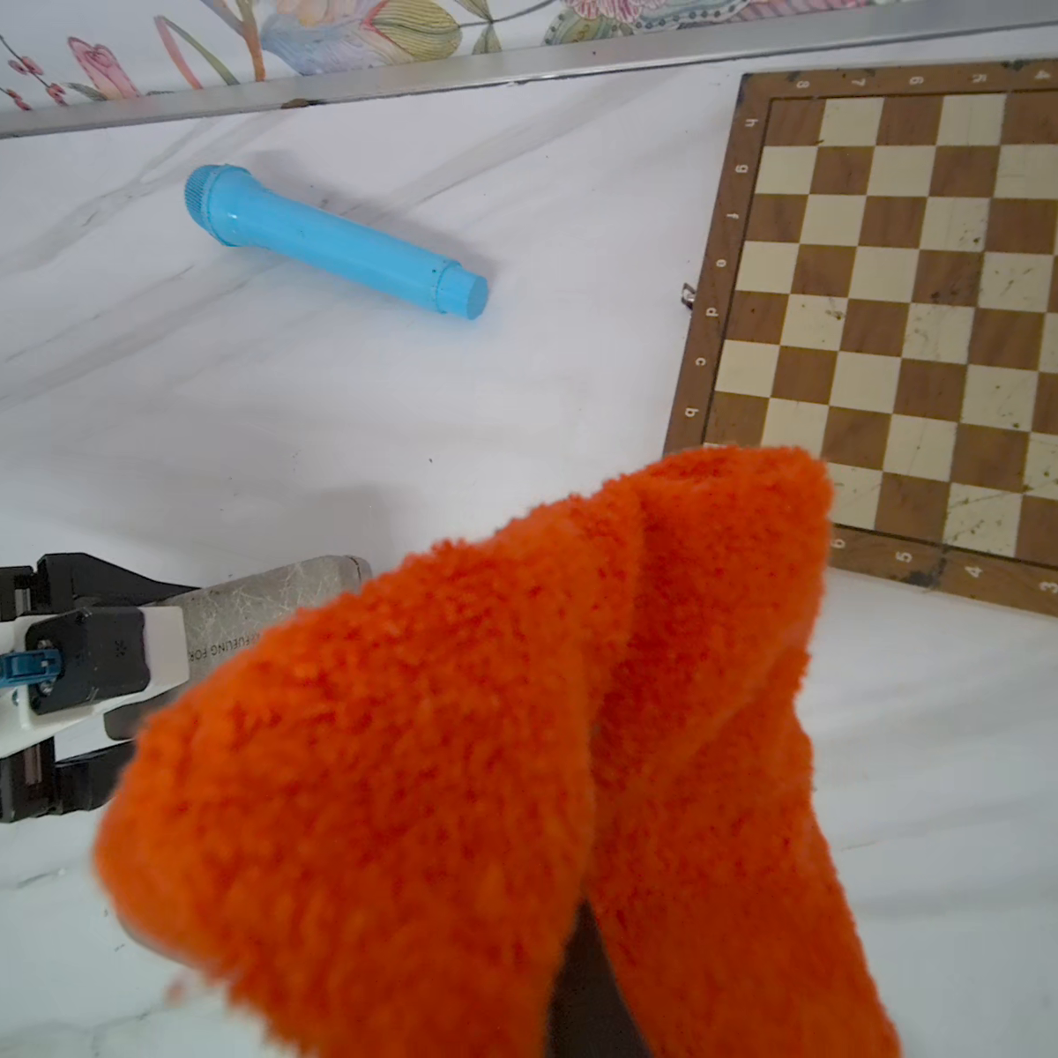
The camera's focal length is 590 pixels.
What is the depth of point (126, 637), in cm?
21.5
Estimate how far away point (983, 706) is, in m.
0.251
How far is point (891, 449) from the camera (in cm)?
26.7
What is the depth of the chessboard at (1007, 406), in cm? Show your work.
Actual span ~ 23.9 cm
Opposite edges: (1007, 63), (1007, 605)
Span in pixels = 605 - 63 = 542 px
Distance from the camera = focal length * actual span / span in pixels = 590 * 23.9 / 542 = 26.0 cm
